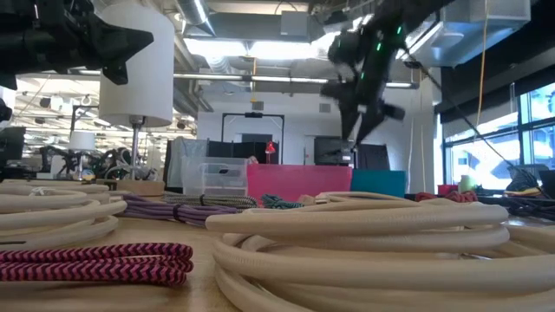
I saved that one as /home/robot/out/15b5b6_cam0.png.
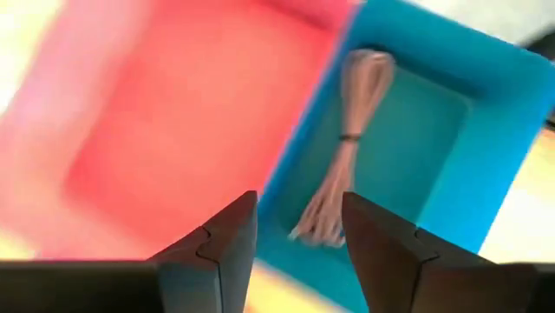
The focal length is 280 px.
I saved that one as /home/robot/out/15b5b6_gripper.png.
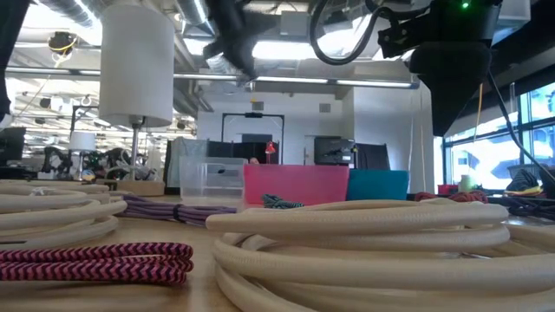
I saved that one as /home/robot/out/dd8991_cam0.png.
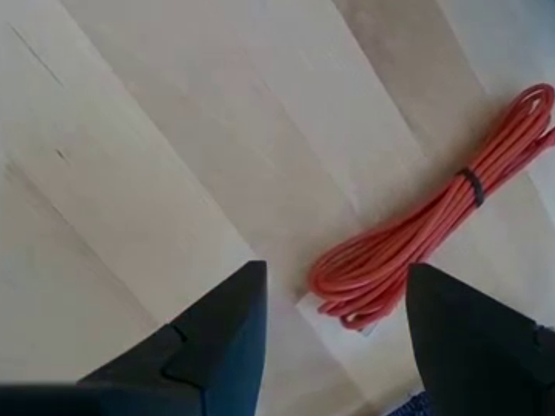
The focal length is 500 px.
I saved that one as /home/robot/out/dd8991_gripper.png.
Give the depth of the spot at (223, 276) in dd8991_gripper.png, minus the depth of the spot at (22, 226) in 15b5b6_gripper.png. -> -2.2 inches.
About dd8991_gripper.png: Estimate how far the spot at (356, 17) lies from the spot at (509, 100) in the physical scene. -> 3.8 inches.
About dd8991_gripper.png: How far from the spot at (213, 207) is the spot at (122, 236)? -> 1.4 inches.
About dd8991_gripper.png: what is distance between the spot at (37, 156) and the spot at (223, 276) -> 3.3 inches.
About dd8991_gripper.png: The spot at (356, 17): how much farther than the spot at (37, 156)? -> 1.5 inches.
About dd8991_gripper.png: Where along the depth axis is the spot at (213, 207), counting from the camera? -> 8.0 inches.
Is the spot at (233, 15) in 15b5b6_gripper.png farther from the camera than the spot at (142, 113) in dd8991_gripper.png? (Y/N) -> Y.
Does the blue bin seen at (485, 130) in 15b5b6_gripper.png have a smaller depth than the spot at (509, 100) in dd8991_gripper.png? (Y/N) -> Y.
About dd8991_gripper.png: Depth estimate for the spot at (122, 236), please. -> 7.6 inches.
